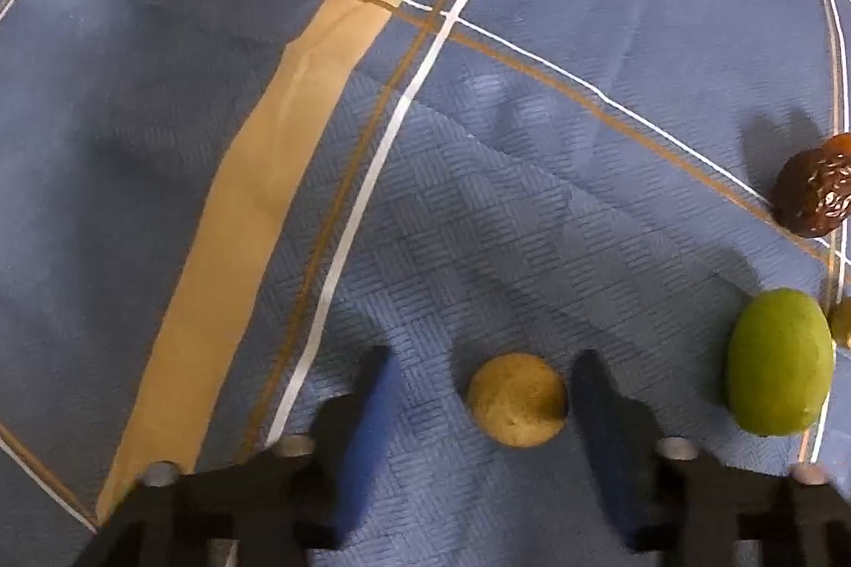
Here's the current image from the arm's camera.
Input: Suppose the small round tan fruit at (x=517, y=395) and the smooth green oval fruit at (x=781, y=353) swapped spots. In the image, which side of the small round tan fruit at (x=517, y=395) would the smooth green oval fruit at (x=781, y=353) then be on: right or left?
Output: left
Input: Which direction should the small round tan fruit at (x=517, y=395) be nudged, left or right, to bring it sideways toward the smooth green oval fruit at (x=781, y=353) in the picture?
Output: right
